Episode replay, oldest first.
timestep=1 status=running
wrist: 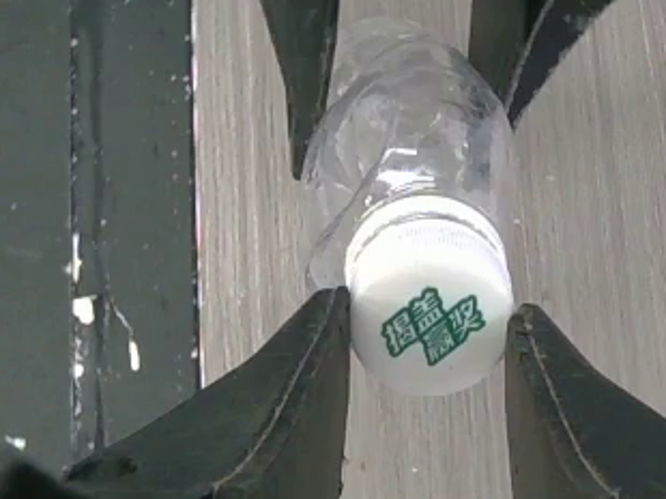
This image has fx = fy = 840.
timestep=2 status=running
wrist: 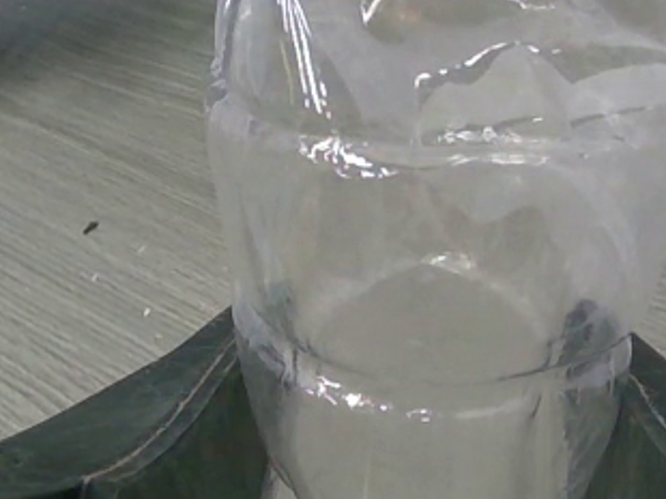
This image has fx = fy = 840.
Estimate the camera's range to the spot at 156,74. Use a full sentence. The distance from the camera to the spot at 156,74 is 43.5 centimeters.
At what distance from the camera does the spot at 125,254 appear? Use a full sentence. Looking through the camera, the spot at 125,254 is about 37.7 centimeters away.
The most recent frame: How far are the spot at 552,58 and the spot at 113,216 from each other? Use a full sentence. Between the spot at 552,58 and the spot at 113,216, the distance is 32.1 centimeters.
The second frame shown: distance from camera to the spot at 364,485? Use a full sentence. From the look of it, the spot at 364,485 is 10.5 centimeters from the camera.
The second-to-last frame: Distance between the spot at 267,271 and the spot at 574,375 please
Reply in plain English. Straight-line distance, the spot at 267,271 to the spot at 574,375: 34.5 centimeters.
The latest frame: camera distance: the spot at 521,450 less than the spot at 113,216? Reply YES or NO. YES
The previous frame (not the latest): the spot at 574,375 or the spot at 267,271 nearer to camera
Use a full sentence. Of the spot at 574,375 and the spot at 267,271, the camera is closer to the spot at 574,375.
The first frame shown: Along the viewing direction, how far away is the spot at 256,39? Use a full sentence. The spot at 256,39 is at a depth of 45.8 centimeters.
